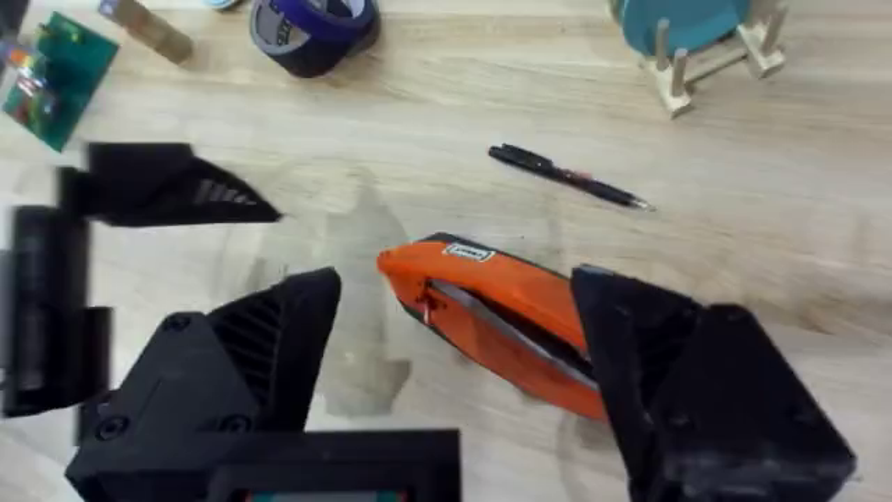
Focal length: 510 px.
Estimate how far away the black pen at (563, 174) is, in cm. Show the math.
True span ≈ 14.3 cm
Endpoints: (490, 147), (653, 208)
Span in pixels = √((653 - 490)² + (208 - 147)²) = 174 px
Distance = focal length × true span / span in pixels = 510 × 14.3 / 174 = 41.9 cm
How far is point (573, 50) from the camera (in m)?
0.442
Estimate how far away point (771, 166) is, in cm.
37.2
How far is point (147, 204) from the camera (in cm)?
27.8
